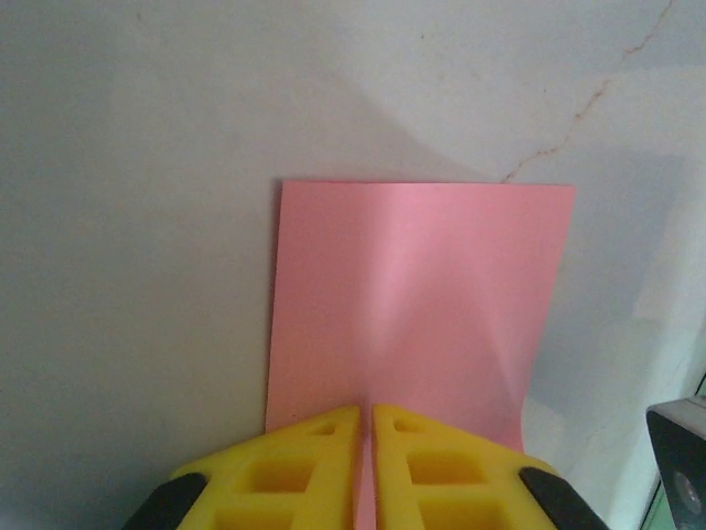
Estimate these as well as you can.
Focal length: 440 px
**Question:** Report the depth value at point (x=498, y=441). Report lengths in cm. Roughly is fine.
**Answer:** 14 centimetres.

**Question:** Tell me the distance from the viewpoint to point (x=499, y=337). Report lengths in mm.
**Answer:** 121 millimetres.

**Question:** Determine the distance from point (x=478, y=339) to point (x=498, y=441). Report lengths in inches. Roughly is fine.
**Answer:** 2 inches.

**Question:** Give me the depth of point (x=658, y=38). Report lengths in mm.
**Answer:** 132 millimetres.

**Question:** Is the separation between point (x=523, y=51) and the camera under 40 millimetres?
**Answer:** No.

